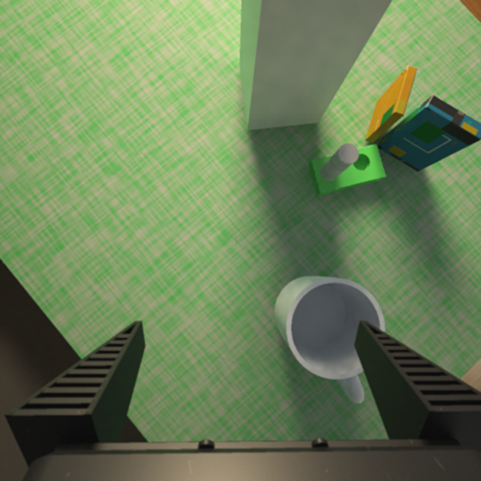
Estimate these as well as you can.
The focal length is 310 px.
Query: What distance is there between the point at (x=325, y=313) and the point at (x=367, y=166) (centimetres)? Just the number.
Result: 16.7
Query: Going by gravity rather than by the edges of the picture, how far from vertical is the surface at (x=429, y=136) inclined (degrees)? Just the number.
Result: 0
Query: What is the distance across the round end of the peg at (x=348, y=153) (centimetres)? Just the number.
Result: 1.9
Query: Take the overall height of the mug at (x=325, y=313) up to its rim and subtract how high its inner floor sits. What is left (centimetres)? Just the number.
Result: 7.7
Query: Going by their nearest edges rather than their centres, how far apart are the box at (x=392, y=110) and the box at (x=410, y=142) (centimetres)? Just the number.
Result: 0.7
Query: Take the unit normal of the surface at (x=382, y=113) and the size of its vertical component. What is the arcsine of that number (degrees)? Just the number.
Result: 0
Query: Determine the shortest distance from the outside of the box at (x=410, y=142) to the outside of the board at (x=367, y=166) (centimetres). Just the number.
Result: 0.7
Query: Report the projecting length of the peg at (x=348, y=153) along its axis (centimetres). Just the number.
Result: 5.7
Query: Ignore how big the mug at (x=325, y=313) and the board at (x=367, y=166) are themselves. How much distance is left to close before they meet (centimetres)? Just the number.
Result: 8.8
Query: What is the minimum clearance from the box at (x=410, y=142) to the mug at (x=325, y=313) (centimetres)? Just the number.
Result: 15.8
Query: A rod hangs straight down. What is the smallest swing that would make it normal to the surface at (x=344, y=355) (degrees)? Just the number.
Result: 89
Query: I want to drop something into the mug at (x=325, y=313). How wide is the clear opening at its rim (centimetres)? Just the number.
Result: 7.4
